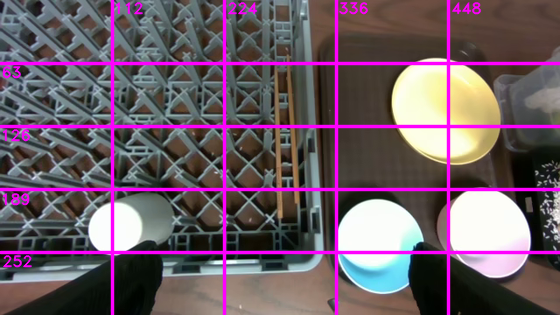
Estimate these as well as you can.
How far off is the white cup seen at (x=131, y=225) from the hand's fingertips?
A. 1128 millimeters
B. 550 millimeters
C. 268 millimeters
C
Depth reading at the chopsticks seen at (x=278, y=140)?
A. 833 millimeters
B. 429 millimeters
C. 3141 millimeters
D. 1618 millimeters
B
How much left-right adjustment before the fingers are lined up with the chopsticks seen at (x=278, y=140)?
5 millimeters to the left
